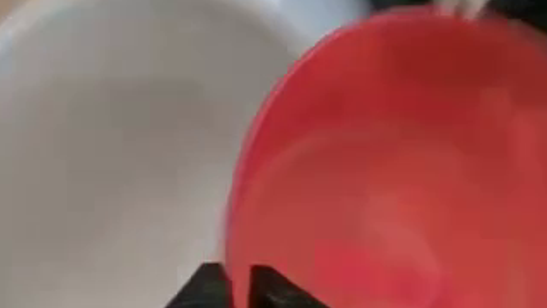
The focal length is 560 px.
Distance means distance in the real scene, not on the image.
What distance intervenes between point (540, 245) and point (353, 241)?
55mm

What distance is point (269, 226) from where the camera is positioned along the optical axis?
142mm

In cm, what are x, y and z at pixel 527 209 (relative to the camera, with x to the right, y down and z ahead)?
(7.1, 1.6, 17.1)

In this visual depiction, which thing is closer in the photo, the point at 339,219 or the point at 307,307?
the point at 307,307

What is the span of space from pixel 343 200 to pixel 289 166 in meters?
0.020

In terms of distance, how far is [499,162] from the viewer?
0.170 m

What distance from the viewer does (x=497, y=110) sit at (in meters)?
0.164

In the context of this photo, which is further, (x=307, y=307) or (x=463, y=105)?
(x=463, y=105)

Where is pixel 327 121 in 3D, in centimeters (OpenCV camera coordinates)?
(1.4, -0.8, 15.3)

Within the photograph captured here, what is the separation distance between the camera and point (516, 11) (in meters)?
0.458

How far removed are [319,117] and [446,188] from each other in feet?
0.154

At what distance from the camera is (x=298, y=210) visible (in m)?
0.149

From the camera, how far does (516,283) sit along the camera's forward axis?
0.542 ft

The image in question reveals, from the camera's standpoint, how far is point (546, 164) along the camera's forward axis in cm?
16.9

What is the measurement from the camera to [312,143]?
0.152 metres

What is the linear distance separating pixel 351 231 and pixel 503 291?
0.047 meters

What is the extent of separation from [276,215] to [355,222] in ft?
0.085

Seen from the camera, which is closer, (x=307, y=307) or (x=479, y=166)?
(x=307, y=307)

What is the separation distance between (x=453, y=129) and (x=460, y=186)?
0.017 metres

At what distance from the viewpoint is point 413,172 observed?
0.549 feet

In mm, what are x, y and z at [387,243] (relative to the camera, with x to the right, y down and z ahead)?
(31, 25, 161)
